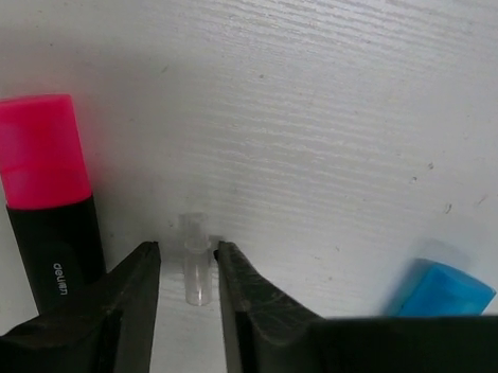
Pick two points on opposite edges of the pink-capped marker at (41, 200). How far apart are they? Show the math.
True span ≈ 2.6 cm
Edge pixels: (8, 208), (90, 189)
Span in pixels = √((90 − 8)² + (208 − 189)²) = 84 px
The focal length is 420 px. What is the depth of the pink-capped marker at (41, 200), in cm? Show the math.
Depth = focal length × true span / span in pixels = 420 × 2.6 / 84 = 13.0 cm
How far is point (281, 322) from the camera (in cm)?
7.5
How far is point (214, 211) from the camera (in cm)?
14.7
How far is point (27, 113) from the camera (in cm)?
11.8
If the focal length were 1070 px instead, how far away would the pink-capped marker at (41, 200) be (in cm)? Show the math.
Depth = focal length × true span / span in pixels = 1070 × 2.6 / 84 = 33.1 cm
